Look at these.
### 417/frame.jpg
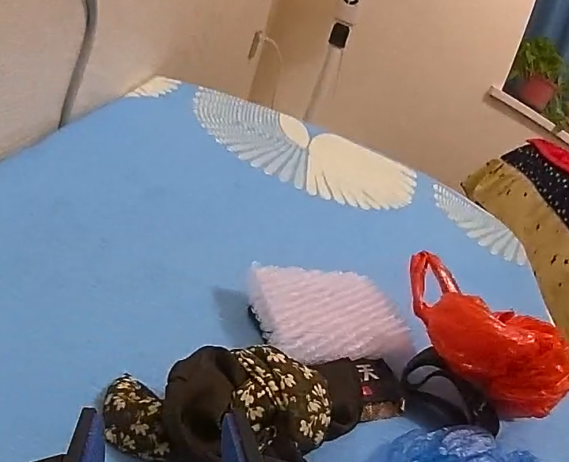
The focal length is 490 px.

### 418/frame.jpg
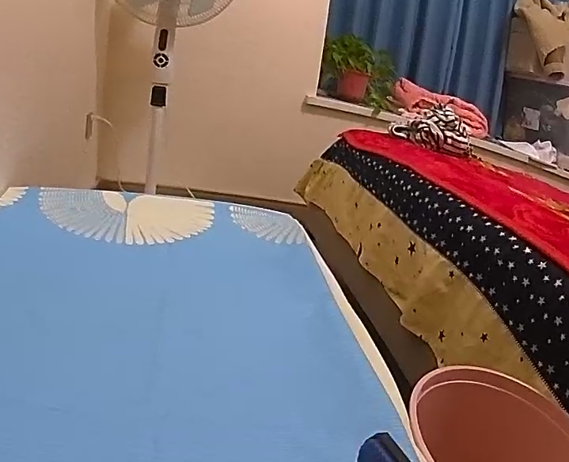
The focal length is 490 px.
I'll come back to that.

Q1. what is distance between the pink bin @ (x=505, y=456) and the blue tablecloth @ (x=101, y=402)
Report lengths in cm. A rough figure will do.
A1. 46

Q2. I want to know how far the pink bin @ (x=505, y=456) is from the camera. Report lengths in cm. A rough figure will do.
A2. 49

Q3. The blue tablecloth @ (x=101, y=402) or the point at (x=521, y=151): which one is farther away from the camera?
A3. point at (x=521, y=151)

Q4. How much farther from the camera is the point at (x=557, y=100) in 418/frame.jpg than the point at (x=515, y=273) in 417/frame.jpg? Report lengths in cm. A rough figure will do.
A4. 179

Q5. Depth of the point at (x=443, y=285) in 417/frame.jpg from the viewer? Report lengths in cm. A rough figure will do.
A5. 27

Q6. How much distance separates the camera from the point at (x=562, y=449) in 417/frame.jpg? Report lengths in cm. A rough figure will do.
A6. 26

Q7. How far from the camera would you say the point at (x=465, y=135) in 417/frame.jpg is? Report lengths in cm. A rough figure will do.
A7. 162

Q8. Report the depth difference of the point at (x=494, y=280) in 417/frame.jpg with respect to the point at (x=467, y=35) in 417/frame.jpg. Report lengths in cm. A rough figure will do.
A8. -103

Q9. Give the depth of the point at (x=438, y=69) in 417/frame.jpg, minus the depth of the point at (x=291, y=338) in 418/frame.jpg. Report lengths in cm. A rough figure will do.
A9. 105

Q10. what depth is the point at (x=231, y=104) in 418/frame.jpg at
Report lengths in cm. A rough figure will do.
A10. 177

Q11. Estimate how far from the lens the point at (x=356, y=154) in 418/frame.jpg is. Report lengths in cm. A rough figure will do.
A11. 124

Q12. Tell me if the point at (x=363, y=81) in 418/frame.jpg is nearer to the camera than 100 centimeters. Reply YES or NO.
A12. NO

